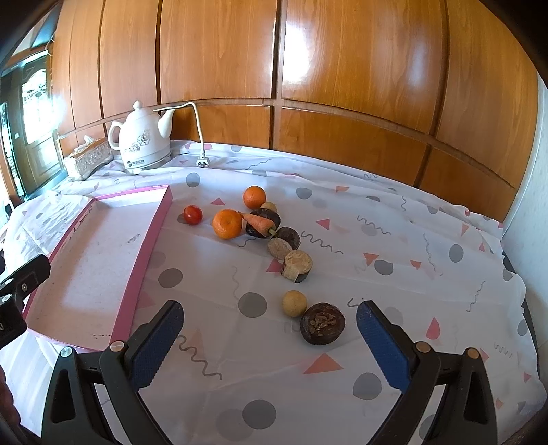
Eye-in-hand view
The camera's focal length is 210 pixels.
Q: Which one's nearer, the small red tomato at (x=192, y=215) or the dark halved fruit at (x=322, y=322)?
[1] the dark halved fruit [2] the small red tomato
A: [1] the dark halved fruit
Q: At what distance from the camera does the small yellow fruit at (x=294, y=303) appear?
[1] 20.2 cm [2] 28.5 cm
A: [1] 20.2 cm
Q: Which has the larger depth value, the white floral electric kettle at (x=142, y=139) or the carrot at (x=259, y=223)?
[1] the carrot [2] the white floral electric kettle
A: [2] the white floral electric kettle
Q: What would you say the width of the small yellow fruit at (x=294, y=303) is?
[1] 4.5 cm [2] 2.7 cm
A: [2] 2.7 cm
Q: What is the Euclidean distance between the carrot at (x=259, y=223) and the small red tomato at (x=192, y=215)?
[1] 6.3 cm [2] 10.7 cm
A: [2] 10.7 cm
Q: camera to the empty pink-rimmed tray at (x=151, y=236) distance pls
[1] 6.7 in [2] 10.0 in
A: [2] 10.0 in
